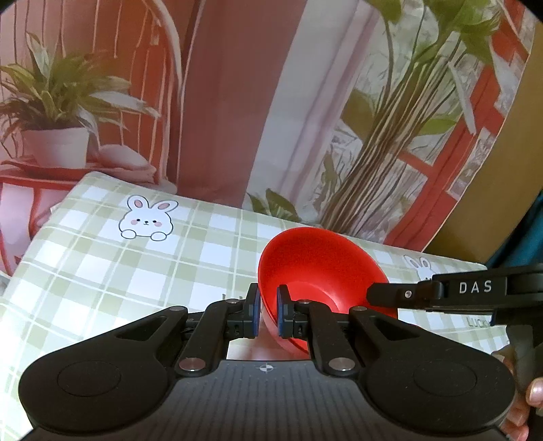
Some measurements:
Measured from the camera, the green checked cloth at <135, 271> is two hundred twenty-seven millimetres away.
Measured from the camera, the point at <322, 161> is three hundred thirty-eight millimetres away.
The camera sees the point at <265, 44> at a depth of two hundred twenty millimetres.
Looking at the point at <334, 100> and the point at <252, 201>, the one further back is the point at <252, 201>.
